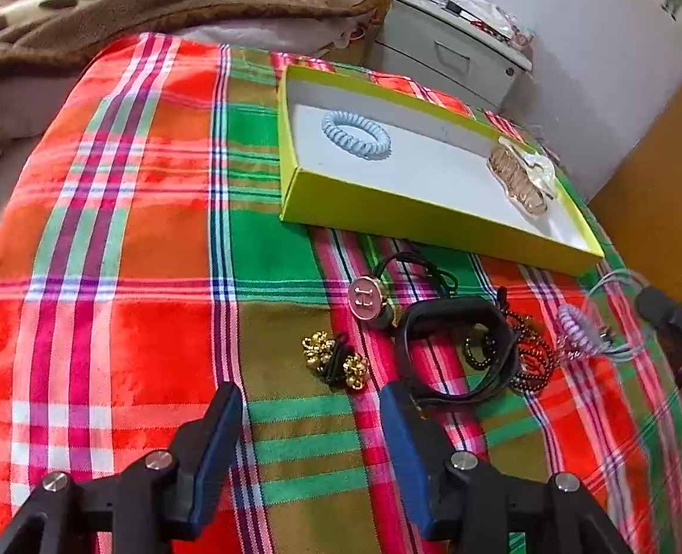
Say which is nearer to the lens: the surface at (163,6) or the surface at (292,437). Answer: The surface at (292,437) is closer.
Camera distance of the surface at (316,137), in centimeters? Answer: 24.5 centimeters from the camera.
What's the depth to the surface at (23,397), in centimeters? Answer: It's about 8.9 centimeters away.
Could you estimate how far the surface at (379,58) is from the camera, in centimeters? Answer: It's about 85.6 centimeters away.
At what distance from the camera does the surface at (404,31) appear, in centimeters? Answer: Around 78.0 centimeters.
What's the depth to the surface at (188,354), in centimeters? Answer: It's roughly 12.7 centimeters from the lens.
